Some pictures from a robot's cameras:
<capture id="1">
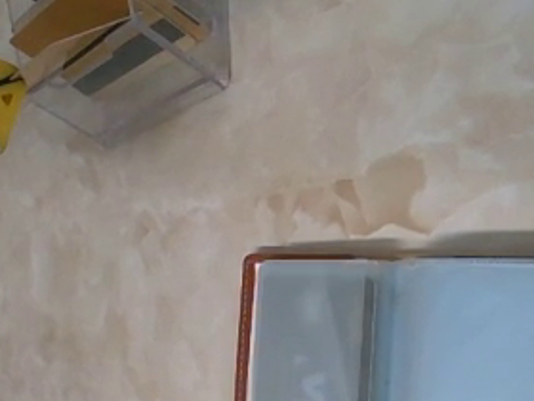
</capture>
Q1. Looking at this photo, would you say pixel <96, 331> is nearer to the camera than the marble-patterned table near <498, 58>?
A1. No.

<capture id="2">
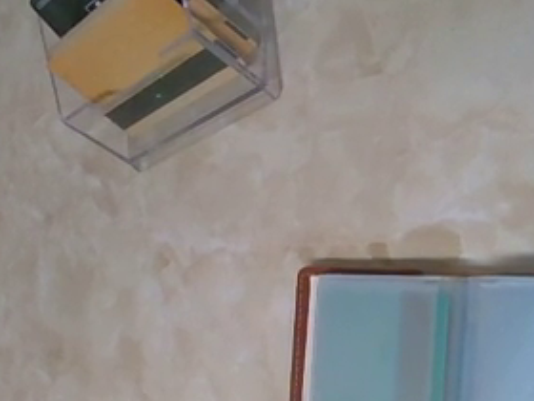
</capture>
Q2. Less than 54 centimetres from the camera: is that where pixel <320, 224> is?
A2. Yes.

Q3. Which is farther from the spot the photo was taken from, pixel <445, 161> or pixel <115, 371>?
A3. Pixel <115, 371>.

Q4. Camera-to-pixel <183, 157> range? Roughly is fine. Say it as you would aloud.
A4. Thirty-seven centimetres.

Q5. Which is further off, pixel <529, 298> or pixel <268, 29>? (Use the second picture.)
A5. Pixel <268, 29>.

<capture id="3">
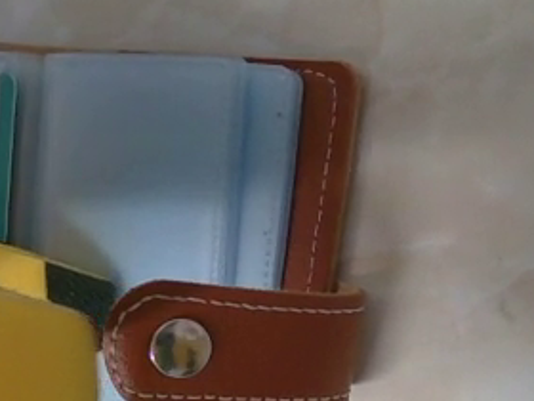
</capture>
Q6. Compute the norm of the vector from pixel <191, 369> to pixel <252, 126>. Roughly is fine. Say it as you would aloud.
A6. Five centimetres.

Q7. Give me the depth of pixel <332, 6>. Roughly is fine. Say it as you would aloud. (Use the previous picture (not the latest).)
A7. Thirty-one centimetres.

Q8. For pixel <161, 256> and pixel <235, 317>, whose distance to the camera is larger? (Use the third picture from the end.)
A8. Pixel <161, 256>.

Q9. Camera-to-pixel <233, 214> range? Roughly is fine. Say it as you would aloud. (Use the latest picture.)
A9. Fifteen centimetres.

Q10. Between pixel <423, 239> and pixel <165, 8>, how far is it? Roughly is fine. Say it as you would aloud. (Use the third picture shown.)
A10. Eight centimetres.

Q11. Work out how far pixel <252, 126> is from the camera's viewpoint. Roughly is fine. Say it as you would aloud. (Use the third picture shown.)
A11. Fifteen centimetres.

